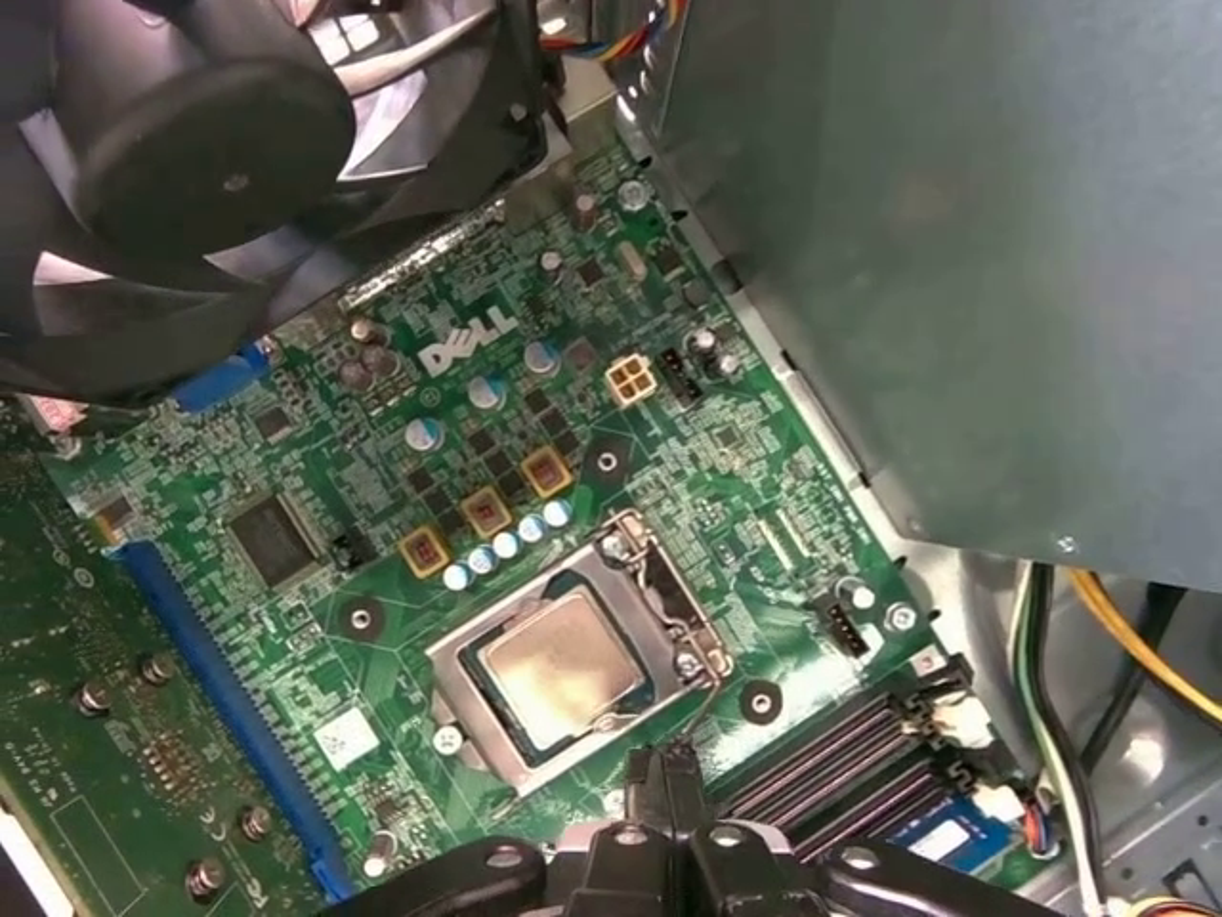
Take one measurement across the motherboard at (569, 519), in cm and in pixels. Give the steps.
Physical span ≈ 16.5 cm
Edge pixels: (222, 720), (788, 393)
Span in pixels = √((788 − 222)² + (720 − 393)²) = 654 px
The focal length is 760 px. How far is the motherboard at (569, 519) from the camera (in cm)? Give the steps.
Depth = focal length × physical span / span in pixels = 760 × 16.5 / 654 = 19.2 cm
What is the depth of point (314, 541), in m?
0.194
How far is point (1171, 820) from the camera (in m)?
0.210
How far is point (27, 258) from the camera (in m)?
0.102
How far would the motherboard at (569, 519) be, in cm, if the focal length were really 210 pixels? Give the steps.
Depth = focal length × physical span / span in pixels = 210 × 16.5 / 654 = 5.3 cm
